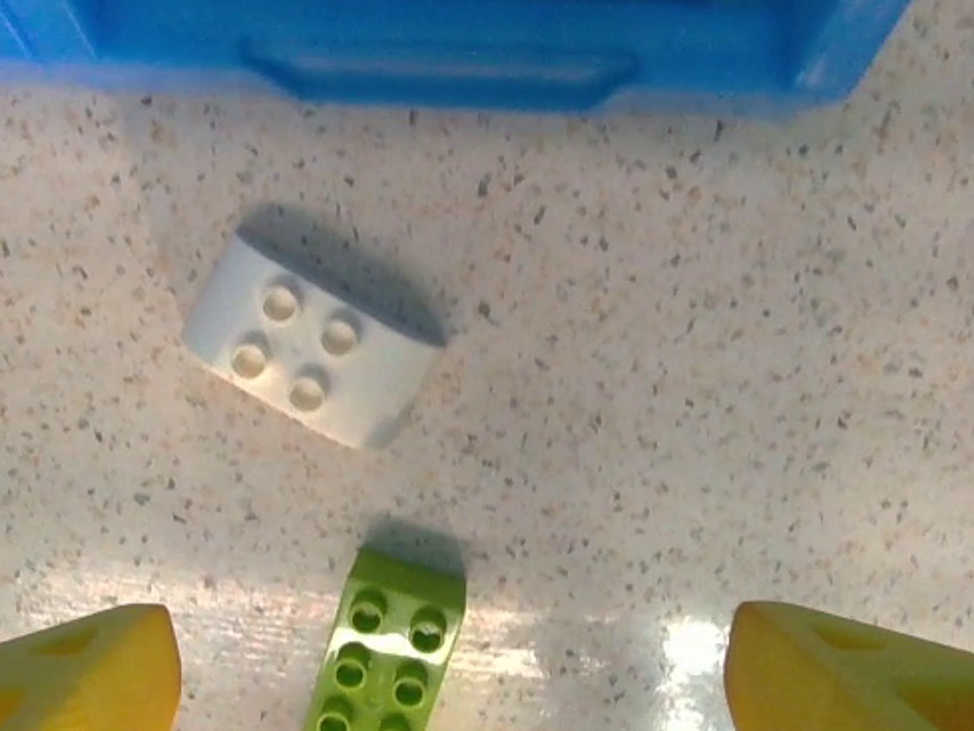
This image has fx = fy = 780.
Q1. If this image were a map with north pointing up, which of the white two-by-two brick at pixel (305, 351) or the green lego at pixel (399, 616) would lie further north?
A1. the white two-by-two brick

Q2. To put the white two-by-two brick at pixel (305, 351) dead centre, is aiming the camera a bit more to the right the correct fix?
A2. no

Q3. Bucketing x into two bins where bin 0 is the right half, which does the white two-by-two brick at pixel (305, 351) fall in, column 1 or column 0?
A3. column 1

